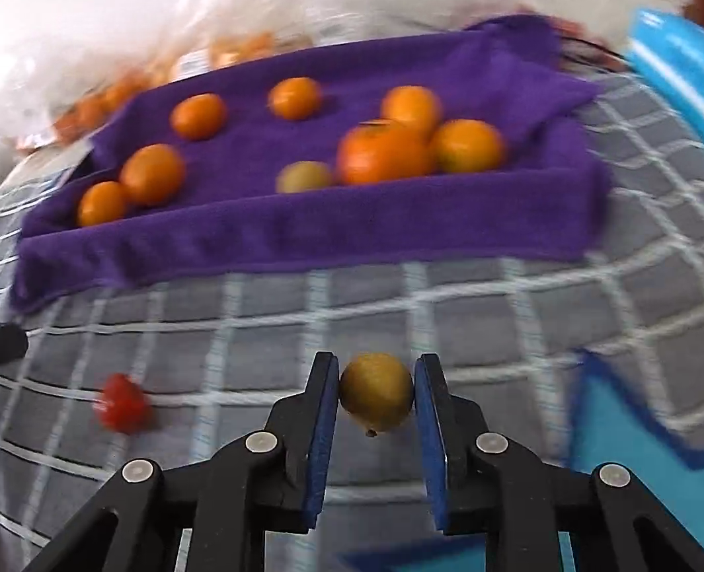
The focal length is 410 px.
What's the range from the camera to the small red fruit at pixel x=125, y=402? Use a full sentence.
The camera sees the small red fruit at pixel x=125, y=402 at a depth of 5.4 inches.
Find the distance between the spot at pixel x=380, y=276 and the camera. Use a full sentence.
In camera coordinates, the spot at pixel x=380, y=276 has a depth of 7.0 inches.
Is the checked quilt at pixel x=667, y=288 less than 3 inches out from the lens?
no
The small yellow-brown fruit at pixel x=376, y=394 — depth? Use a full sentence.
From the lens, the small yellow-brown fruit at pixel x=376, y=394 is about 4.1 inches away.
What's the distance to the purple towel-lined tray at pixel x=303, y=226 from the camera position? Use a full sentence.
From where the picture was taken, the purple towel-lined tray at pixel x=303, y=226 is about 6.7 inches away.
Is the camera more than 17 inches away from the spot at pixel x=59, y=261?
no
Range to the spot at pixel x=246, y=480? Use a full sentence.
The range from the camera to the spot at pixel x=246, y=480 is 2.6 inches.
